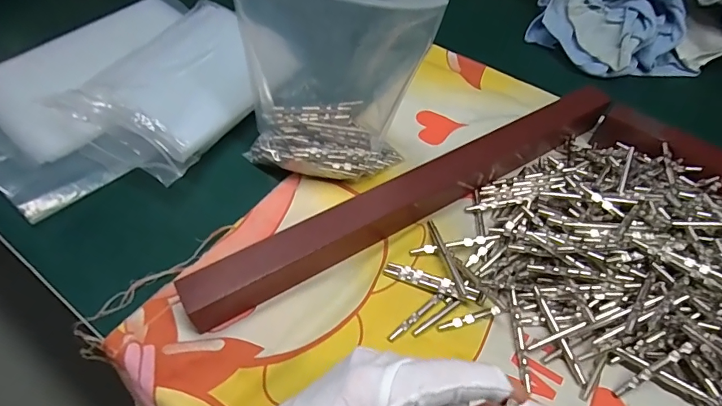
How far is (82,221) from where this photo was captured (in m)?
0.333

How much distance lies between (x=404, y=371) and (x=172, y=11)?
492 mm

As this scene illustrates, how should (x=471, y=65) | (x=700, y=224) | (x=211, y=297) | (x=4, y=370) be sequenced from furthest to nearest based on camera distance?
(x=4, y=370) > (x=471, y=65) > (x=700, y=224) > (x=211, y=297)

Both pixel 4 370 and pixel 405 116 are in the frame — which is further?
pixel 4 370

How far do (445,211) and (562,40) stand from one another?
10.95 inches

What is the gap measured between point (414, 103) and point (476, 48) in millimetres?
299

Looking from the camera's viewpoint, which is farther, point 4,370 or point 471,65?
point 4,370

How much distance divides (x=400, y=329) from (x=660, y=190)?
24.2cm

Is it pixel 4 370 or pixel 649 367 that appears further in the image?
pixel 4 370

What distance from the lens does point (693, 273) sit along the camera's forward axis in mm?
300

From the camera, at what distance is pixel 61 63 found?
17.36 inches

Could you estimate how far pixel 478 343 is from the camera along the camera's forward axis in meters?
0.304

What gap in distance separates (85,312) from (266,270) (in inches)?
5.07

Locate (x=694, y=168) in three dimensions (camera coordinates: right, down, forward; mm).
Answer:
(281, -29, 371)

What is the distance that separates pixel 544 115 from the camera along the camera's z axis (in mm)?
390

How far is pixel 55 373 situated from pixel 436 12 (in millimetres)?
1537

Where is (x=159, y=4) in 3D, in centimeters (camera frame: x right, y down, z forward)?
(-22.7, -22.2, 49.3)

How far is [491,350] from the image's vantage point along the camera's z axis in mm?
303

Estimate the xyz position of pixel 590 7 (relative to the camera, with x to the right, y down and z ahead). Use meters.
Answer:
(0.257, -0.219, 0.492)

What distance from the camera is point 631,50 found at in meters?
0.451

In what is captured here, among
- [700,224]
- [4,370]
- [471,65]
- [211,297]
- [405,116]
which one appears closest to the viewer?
[211,297]

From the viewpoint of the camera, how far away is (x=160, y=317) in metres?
0.300

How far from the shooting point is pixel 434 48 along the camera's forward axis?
484 mm
